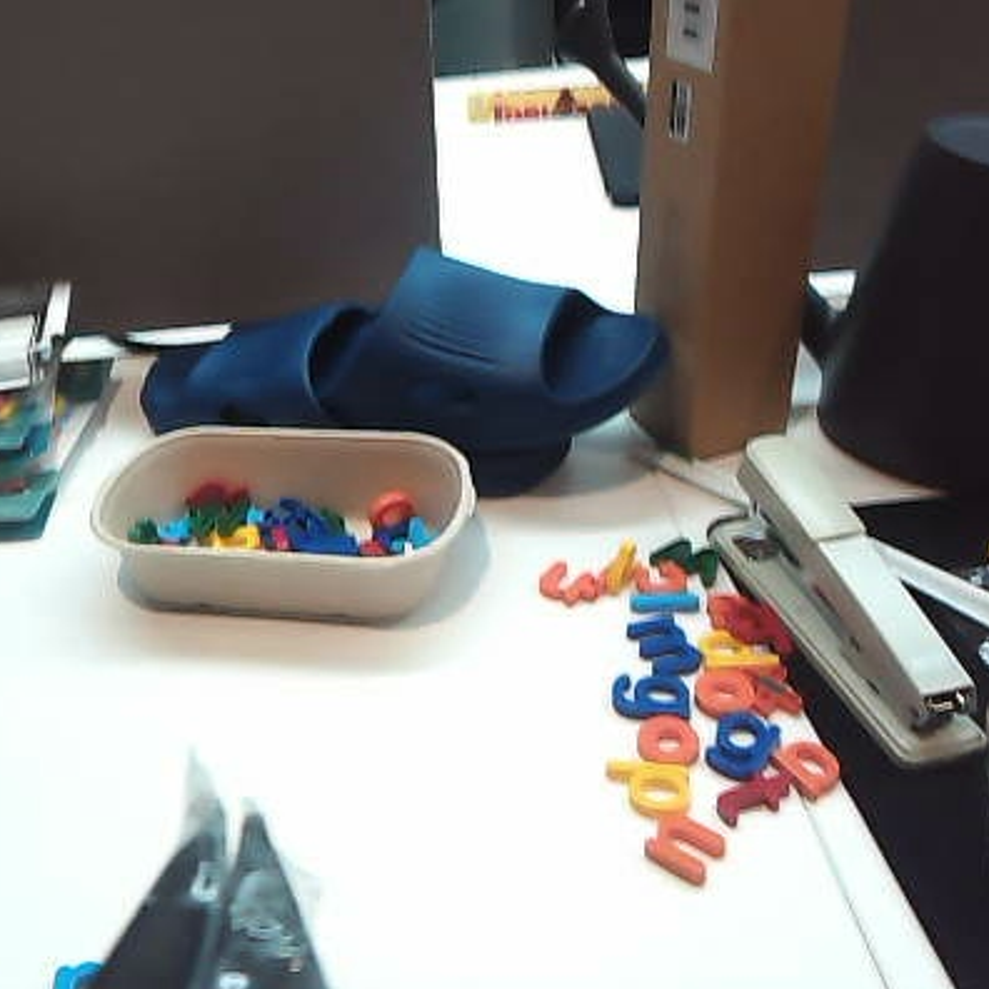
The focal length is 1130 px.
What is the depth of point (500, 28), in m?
3.635
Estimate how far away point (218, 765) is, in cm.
48.3
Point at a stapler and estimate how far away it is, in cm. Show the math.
Location: (800, 553)
Opposite edges: (739, 481), (971, 752)
Span in pixels = √((971 − 739)² + (752 − 481)²) = 357 px
True span ≈ 15.0 cm
Depth = focal length × true span / span in pixels = 1130 × 15.0 / 357 = 47.5 cm
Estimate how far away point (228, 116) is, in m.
0.737
